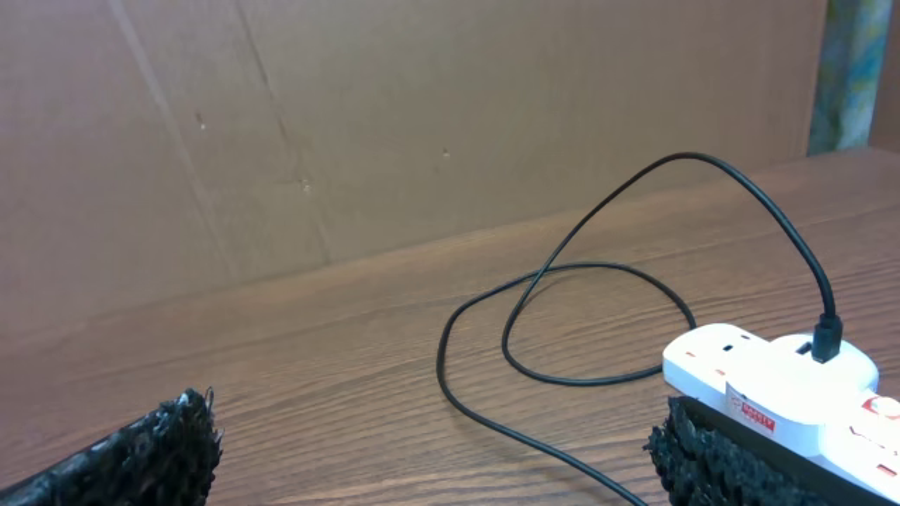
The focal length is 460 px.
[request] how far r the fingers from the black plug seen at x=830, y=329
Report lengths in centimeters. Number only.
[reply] 24.3
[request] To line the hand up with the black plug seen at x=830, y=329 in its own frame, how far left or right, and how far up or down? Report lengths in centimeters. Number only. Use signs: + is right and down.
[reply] [19.8, 6.3]
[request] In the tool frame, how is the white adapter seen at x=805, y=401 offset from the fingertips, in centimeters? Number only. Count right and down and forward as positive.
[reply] [17.9, 9.1, 10.4]
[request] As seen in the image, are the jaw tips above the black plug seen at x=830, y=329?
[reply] no
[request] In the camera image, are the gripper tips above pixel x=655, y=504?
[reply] yes
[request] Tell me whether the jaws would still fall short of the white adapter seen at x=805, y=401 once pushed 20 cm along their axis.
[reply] no
